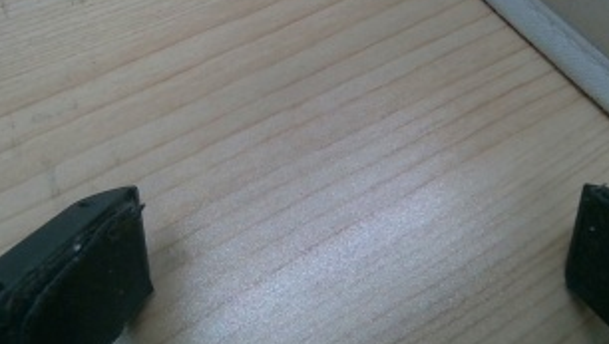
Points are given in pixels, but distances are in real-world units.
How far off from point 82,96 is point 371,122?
82 millimetres

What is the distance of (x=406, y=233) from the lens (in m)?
0.105

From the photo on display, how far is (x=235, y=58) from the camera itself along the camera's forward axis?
0.425ft

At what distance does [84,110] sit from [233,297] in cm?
6.9

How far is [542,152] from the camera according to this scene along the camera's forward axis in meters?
0.115

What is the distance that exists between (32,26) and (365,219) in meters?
0.118

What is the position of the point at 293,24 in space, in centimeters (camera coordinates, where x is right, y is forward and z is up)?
(-0.3, 13.5, 4.6)

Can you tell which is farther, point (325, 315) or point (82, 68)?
point (82, 68)

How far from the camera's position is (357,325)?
96 mm

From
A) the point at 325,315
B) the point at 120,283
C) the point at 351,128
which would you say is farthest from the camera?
the point at 351,128

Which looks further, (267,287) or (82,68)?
(82,68)

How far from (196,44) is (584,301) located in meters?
0.123

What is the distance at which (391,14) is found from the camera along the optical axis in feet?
0.450

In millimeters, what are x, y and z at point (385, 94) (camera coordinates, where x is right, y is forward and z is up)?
(23, 123, 22)

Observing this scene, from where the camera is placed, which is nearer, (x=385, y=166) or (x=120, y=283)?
(x=120, y=283)

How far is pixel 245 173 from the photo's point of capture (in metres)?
0.113

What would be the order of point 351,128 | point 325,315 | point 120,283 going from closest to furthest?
point 120,283, point 325,315, point 351,128

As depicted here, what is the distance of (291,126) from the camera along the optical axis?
119 mm

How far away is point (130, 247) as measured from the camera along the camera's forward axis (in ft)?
0.257

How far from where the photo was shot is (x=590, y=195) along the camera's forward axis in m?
0.082

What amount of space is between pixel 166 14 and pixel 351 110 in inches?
2.65

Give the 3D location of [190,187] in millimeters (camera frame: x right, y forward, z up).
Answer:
(-29, 111, -4)

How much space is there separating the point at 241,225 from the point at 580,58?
0.360 feet
